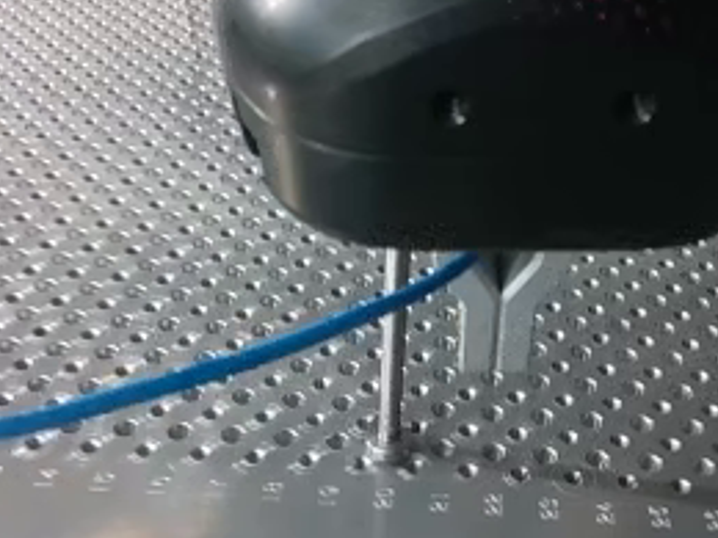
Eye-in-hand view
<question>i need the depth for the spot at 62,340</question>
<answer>Roughly 36.3 centimetres</answer>
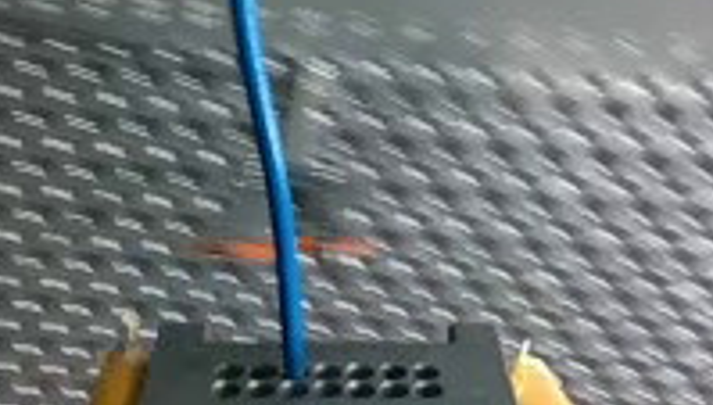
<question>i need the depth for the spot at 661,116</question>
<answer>Roughly 41.8 centimetres</answer>
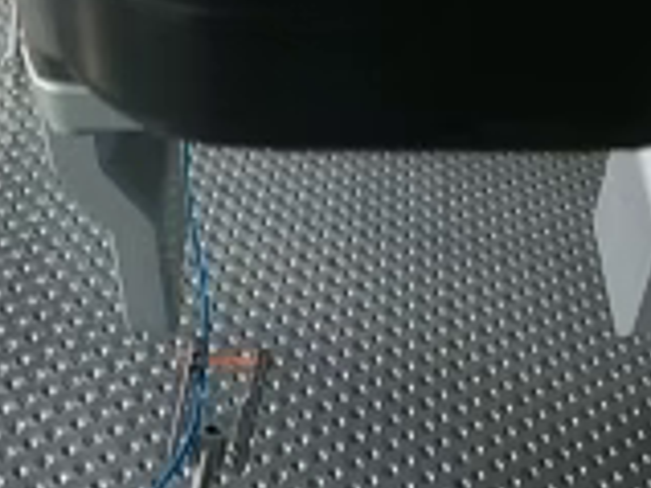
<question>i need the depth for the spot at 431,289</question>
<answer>Roughly 81.6 centimetres</answer>
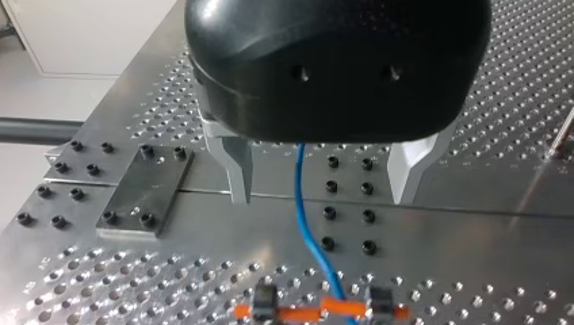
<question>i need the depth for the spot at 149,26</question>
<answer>Roughly 154.3 centimetres</answer>
